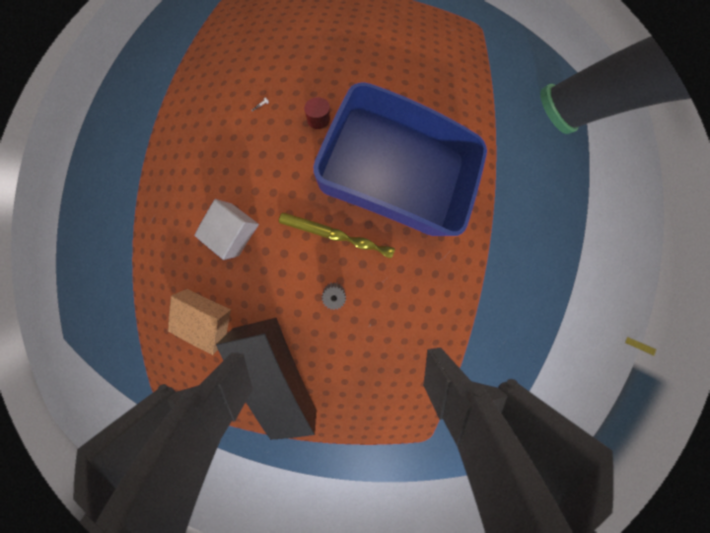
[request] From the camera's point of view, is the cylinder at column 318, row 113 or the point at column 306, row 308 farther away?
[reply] The point at column 306, row 308 is further away.
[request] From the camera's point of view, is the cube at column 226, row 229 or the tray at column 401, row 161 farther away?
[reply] The tray is further away.
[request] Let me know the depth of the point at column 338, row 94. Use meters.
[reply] Around 0.207 meters.
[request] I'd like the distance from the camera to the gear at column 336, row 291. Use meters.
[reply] I'd estimate 0.213 meters.
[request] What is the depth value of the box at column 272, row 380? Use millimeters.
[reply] I'd estimate 194 millimeters.
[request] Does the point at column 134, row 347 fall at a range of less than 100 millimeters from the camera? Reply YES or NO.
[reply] NO
